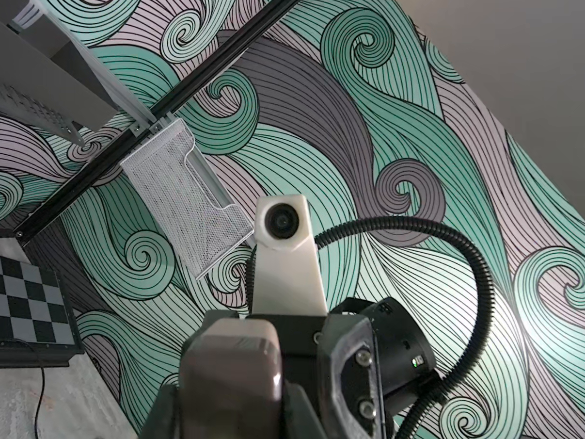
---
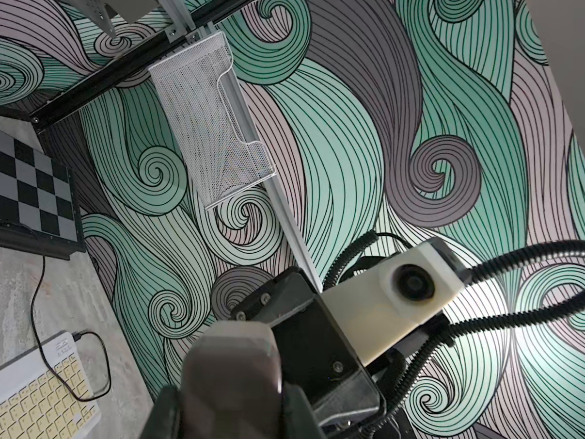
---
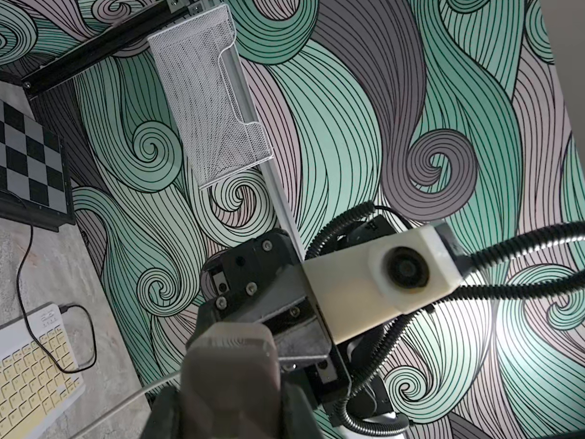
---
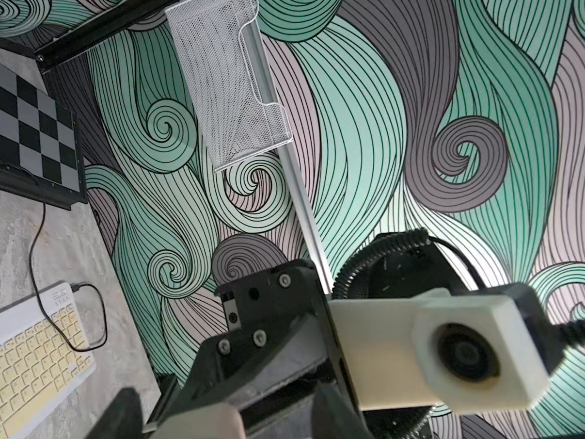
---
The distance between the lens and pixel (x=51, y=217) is 488 millimeters.
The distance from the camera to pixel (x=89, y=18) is 568 millimeters.
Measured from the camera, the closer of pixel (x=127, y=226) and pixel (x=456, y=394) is pixel (x=456, y=394).
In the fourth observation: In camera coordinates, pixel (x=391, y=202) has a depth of 691 millimeters.
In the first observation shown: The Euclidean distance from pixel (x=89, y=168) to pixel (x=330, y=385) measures 726 millimeters.
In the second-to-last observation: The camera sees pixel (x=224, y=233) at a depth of 699 millimeters.
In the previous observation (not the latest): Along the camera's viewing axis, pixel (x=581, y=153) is 712 millimeters out.
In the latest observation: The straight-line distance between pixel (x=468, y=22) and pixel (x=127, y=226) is 753 millimeters.
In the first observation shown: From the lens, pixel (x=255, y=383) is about 82 millimeters away.
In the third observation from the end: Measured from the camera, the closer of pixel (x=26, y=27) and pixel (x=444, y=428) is pixel (x=26, y=27).
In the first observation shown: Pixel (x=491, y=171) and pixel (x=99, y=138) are 813 millimeters apart.
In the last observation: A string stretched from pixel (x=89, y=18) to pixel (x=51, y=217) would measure 379 millimeters.
